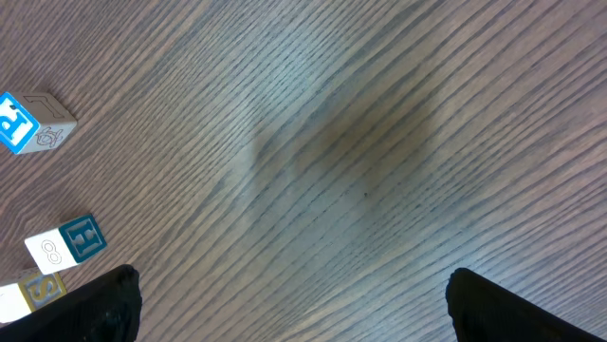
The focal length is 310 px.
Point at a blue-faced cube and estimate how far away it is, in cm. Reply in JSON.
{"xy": [36, 122], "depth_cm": 20.3}
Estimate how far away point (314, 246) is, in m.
0.227
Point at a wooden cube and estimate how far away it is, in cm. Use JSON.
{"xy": [32, 289], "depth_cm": 24.0}
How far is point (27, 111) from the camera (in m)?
0.203
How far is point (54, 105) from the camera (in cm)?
22.2
